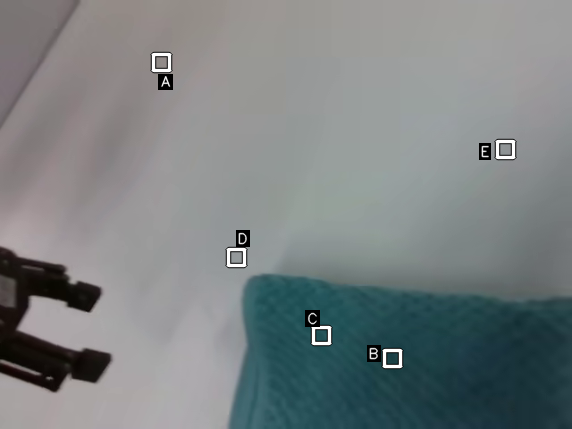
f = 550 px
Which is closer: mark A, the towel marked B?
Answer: the towel marked B
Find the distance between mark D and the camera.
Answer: 34.9 centimeters
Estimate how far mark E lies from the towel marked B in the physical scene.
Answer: 12.9 centimeters
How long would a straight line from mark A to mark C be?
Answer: 23.8 centimeters
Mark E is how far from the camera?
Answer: 29.9 centimeters
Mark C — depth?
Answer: 27.7 centimeters
